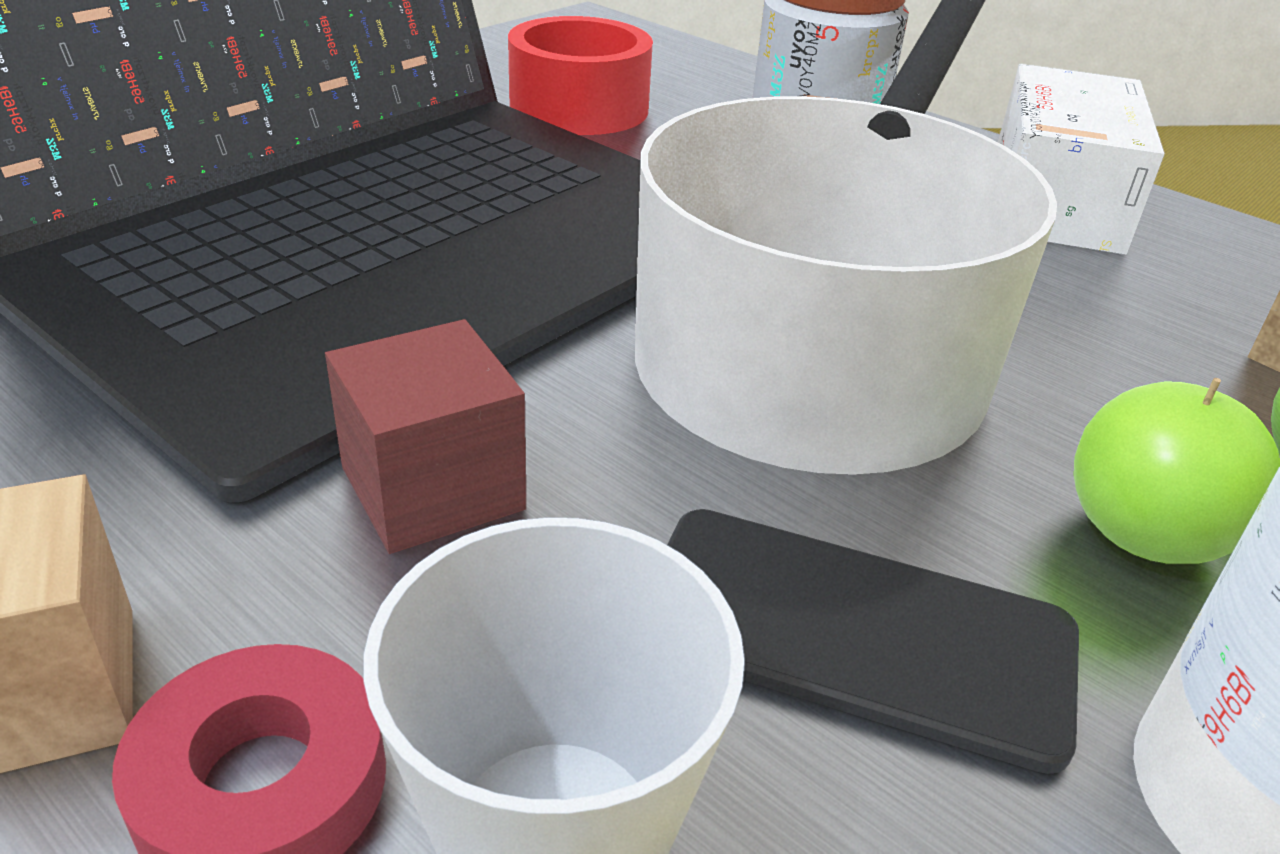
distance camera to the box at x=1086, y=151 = 57.2 cm
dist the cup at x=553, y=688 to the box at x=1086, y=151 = 44.1 cm
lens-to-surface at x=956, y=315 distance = 38.9 cm
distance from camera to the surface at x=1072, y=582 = 38.6 cm
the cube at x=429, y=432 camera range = 35.7 cm
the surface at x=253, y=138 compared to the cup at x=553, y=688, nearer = The cup at x=553, y=688
